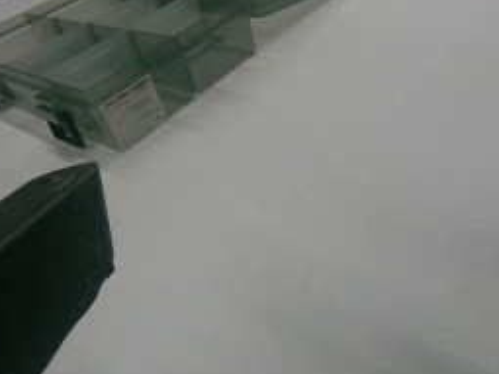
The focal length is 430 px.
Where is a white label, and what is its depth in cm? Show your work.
Position in the image: (132, 110)
Opposite edges: (110, 127), (158, 96)
Apparent size = √((158 - 110)² + (127 - 96)²) = 57 px
Real size ≈ 3.3 cm
Distance from the camera = focal length · real size / apparent size = 430 · 3.3 / 57 = 24.9 cm
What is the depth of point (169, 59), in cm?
24.6
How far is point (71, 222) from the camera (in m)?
0.07
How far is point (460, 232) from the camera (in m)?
0.16
